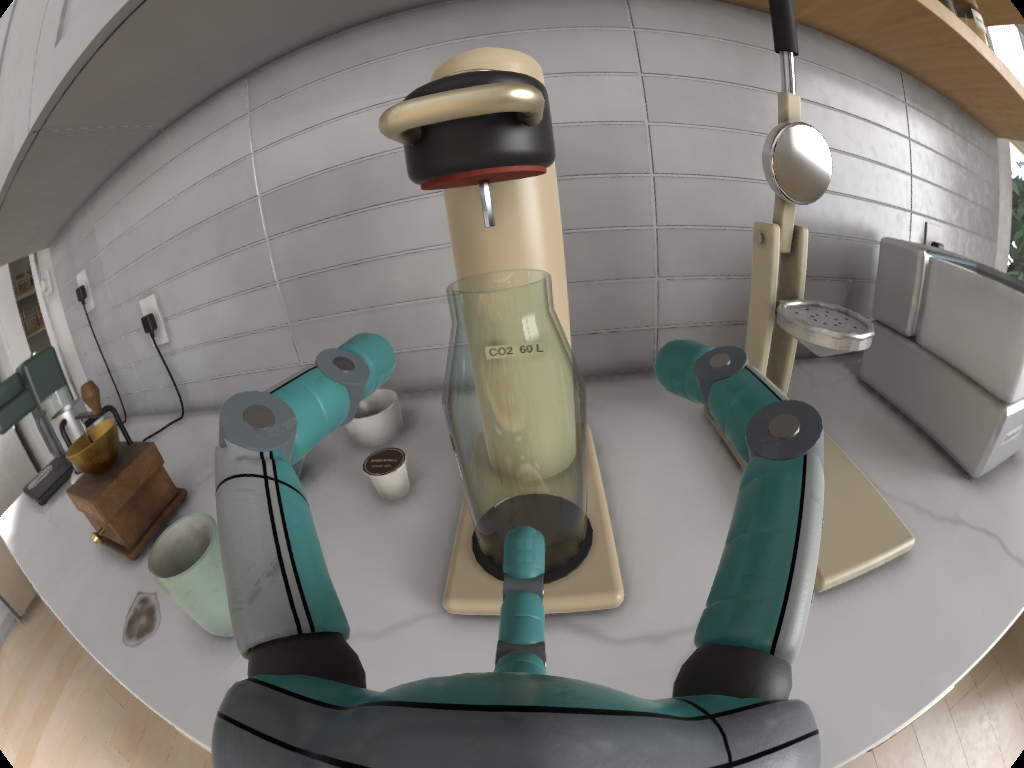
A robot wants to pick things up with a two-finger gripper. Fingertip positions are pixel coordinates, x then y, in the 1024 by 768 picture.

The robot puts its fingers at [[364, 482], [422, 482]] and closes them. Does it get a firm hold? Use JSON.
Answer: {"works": true}

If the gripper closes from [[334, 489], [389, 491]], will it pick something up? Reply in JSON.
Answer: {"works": false, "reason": "finger_hits_object"}

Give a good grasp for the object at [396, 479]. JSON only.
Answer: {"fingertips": [[363, 493], [421, 471]]}

